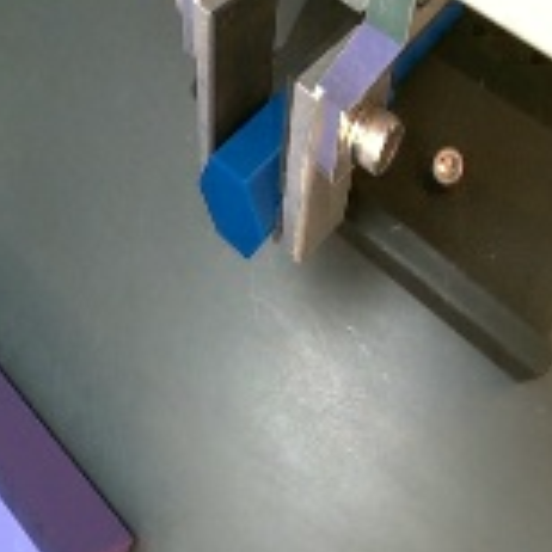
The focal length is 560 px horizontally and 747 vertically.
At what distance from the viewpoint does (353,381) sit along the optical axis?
20.4cm

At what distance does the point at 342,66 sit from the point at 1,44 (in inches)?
8.75

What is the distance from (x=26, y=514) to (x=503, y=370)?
6.40 inches

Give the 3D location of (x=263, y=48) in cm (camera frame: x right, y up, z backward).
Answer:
(-0.4, 4.5, -14.8)

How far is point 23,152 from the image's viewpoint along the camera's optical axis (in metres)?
0.259

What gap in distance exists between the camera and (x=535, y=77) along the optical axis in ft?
0.608

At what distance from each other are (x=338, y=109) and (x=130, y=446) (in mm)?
153

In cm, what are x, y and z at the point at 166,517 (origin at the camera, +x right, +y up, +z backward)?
(-4.3, -7.2, -21.7)

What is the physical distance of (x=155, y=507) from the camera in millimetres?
219

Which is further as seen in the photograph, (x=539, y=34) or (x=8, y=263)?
(x=8, y=263)

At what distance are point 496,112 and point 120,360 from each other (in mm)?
159

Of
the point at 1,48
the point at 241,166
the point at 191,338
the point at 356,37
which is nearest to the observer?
the point at 356,37

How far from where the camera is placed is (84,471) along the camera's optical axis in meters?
0.229

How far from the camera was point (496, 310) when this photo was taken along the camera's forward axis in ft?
0.488

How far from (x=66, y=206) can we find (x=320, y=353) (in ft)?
0.414

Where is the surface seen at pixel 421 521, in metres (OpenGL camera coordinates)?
(0.049, -0.063, -0.192)

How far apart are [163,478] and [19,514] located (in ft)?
0.189

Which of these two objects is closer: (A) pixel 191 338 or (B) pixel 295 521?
(B) pixel 295 521

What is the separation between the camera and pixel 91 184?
0.246m

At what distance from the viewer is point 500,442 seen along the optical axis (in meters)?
0.189

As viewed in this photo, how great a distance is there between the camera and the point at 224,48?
0.135 meters

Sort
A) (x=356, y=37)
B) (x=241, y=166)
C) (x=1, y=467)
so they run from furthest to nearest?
1. (x=1, y=467)
2. (x=241, y=166)
3. (x=356, y=37)

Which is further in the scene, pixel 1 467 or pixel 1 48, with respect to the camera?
pixel 1 48
